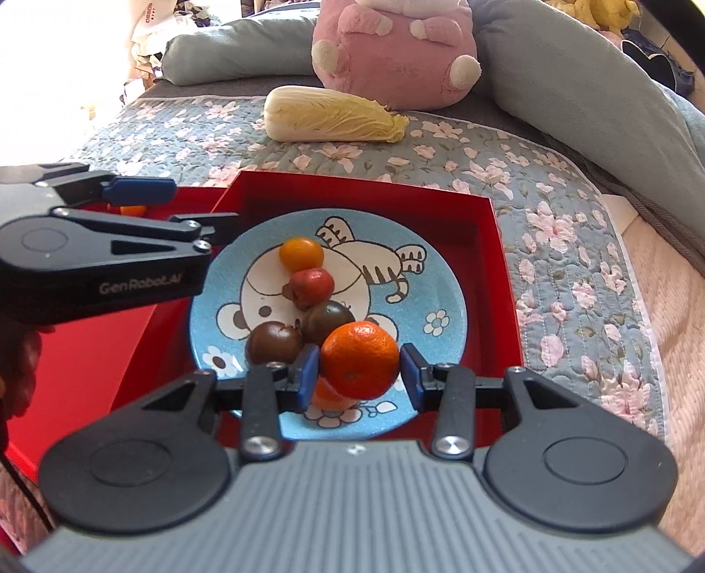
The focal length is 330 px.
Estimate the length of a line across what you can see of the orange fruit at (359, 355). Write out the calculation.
True size ≈ 3.5 cm
Edge pixels: (359, 321), (359, 399)
Size in the image = 399 − 321 = 78 px
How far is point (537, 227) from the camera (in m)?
0.33
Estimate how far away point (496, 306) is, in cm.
22.5
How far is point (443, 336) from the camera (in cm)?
23.0
